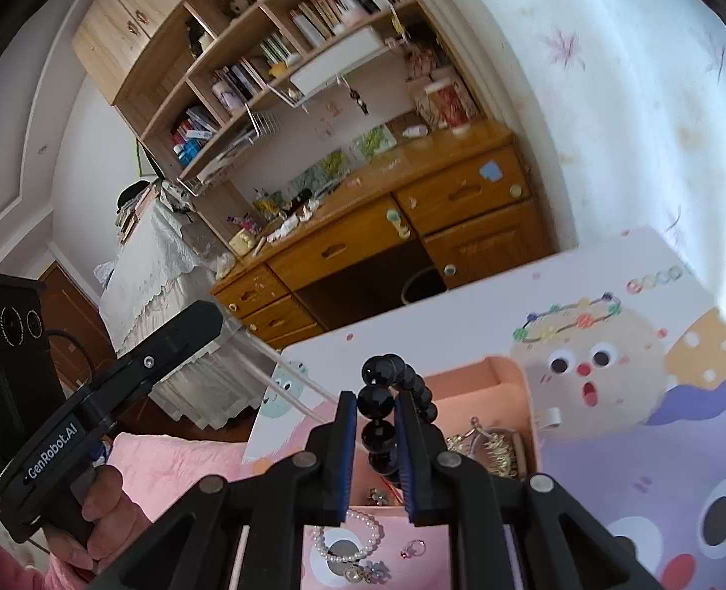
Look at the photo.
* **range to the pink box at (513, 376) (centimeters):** 24.4
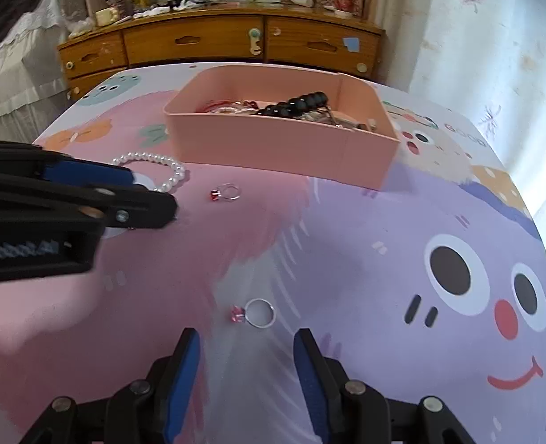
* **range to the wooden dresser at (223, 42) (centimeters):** 71.0
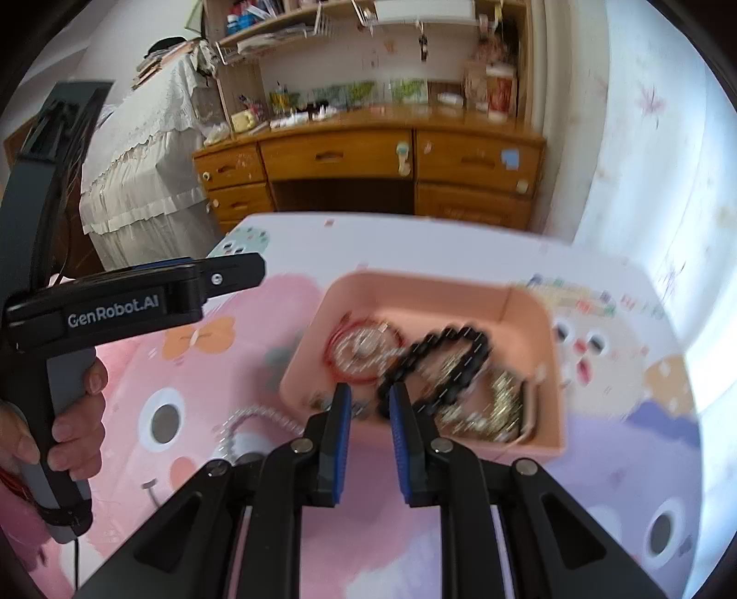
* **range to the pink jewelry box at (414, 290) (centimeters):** 23.2
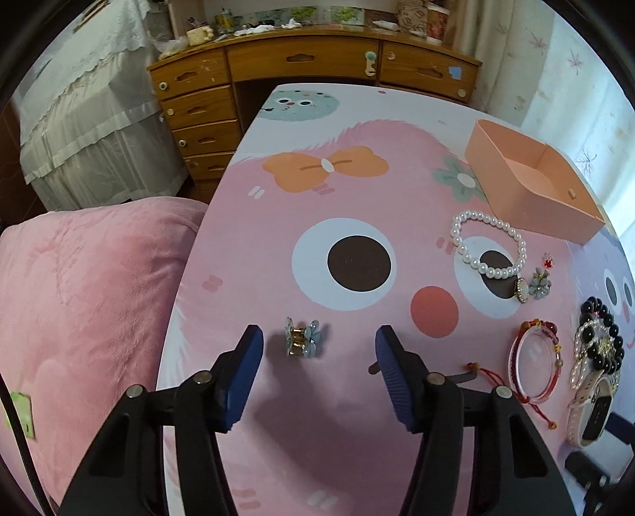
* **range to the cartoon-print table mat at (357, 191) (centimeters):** 18.6
